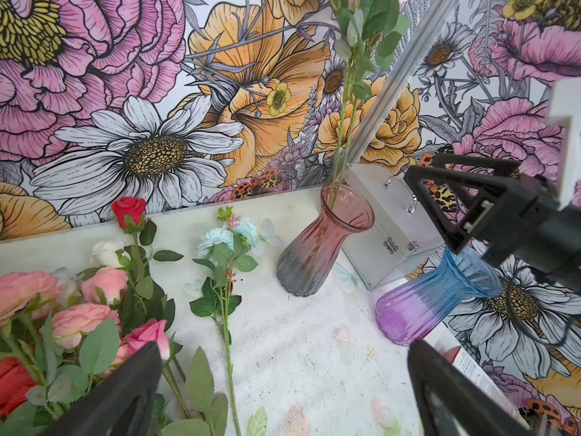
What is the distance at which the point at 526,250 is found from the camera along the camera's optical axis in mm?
217

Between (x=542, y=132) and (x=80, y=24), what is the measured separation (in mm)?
767

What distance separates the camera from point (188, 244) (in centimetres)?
50.8

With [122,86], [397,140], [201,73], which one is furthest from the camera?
[397,140]

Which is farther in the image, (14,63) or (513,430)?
(14,63)

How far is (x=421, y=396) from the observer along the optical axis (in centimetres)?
9.1

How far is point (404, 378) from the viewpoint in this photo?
1.636 feet

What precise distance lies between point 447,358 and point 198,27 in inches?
28.76

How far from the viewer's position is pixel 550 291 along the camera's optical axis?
534 millimetres

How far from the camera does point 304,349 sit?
45.9cm

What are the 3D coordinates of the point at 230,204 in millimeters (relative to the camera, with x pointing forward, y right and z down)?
(623, -149, -32)

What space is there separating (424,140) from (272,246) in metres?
0.473

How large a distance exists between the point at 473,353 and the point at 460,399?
0.785 meters

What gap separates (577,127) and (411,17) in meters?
0.534

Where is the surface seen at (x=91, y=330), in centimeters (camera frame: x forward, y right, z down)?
(28.6, -22.7, 12.0)

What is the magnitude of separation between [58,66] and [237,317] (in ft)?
1.352

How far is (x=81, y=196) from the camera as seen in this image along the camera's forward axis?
0.425m

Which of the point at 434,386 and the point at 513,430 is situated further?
the point at 434,386

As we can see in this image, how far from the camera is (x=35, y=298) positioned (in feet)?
0.892

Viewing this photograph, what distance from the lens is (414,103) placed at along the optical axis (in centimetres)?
66.4

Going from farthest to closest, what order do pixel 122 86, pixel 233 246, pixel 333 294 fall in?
pixel 333 294
pixel 233 246
pixel 122 86

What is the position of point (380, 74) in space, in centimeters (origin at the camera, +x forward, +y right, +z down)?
(64.5, 22.9, -34.6)

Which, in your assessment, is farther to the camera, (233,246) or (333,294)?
(333,294)
